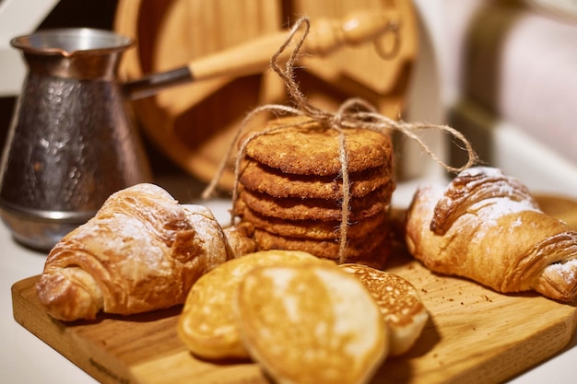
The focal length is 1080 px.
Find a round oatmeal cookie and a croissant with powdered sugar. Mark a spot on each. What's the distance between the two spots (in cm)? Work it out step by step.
Round oatmeal cookie: pixel (314, 206), depth ≈ 51.5 cm
Croissant with powdered sugar: pixel (134, 255), depth ≈ 48.2 cm
Gap across the image ≈ 8.4 cm
Depth gap = 51.5 - 48.2 = 3.3 cm
Straight-line distance = √(gap across the image² + depth gap²) = √(8.4² + 3.3²) = 9.0 cm
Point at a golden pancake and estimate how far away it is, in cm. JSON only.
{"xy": [217, 304], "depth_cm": 46.1}
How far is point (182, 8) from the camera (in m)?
0.655
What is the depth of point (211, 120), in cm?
67.7
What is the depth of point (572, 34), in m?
0.757
